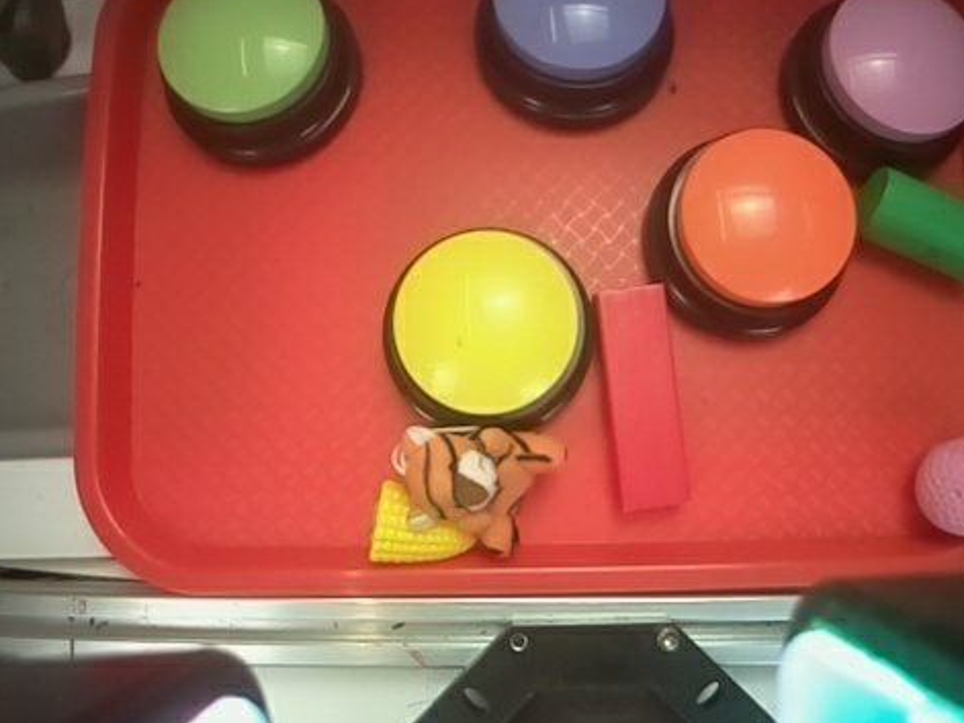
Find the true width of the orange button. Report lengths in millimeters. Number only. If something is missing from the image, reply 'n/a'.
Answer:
74
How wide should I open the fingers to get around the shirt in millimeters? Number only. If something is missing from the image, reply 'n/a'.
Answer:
n/a
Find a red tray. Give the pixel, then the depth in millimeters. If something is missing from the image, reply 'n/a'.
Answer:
<281, 459>, 282 mm
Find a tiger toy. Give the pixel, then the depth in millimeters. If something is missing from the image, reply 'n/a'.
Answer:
<477, 480>, 252 mm
